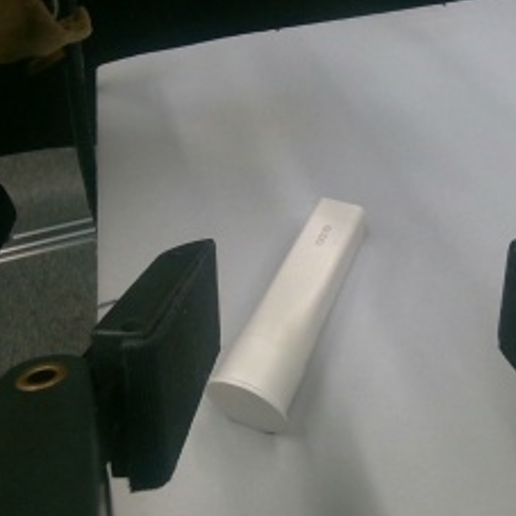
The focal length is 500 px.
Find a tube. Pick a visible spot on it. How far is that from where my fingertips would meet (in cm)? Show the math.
Where the fingertips would meet: pixel (348, 271), depth ≈ 11.2 cm
Tube: pixel (289, 314), depth ≈ 16.1 cm
Ahead = object depth − fingertip depth = 16.1 − 11.2 = 4.9 cm
Right of the fingertips ≈ -1.5 cm
Down from the fingertips ≈ 1.7 cm
Straight-line distance = √(ahead² + right² + down²) = √(4.9² + (-1.5)² + 1.7²) = 5.4 cm
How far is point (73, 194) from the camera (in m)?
1.238
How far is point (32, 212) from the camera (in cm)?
119.7
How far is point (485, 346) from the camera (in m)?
0.174
